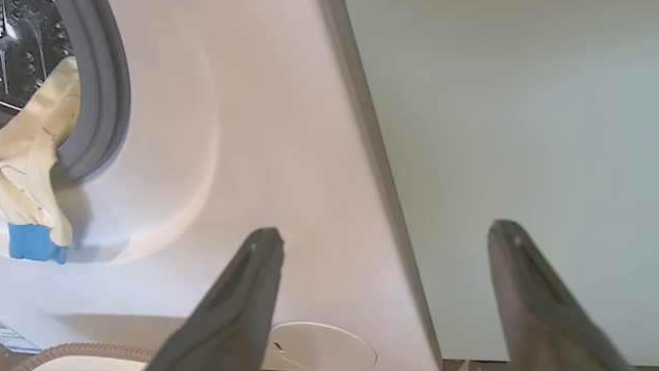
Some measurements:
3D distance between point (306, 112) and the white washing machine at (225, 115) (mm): 51
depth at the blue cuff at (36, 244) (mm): 455
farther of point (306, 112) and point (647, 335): point (647, 335)
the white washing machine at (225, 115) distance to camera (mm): 306
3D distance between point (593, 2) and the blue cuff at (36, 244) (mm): 460
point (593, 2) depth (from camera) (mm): 206
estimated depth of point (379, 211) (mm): 336
